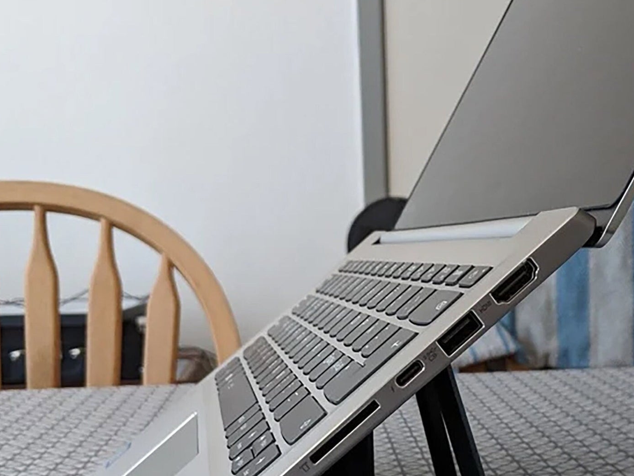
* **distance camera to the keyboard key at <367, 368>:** 43 cm
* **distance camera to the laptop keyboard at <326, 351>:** 48 cm
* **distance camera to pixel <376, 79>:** 210 cm
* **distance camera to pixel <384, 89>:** 212 cm
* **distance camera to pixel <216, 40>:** 208 cm
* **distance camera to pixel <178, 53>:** 208 cm
